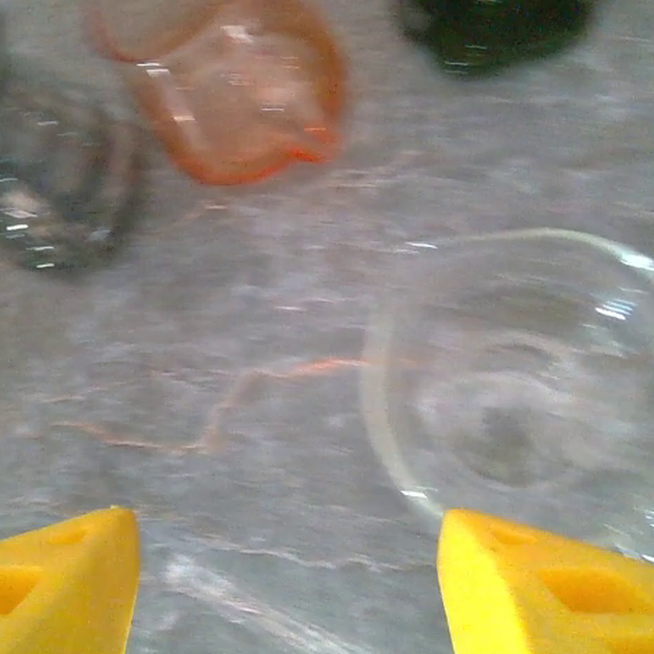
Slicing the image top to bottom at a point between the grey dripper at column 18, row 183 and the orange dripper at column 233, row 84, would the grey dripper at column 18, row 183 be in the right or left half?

left

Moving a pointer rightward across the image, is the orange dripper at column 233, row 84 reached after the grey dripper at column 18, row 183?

yes

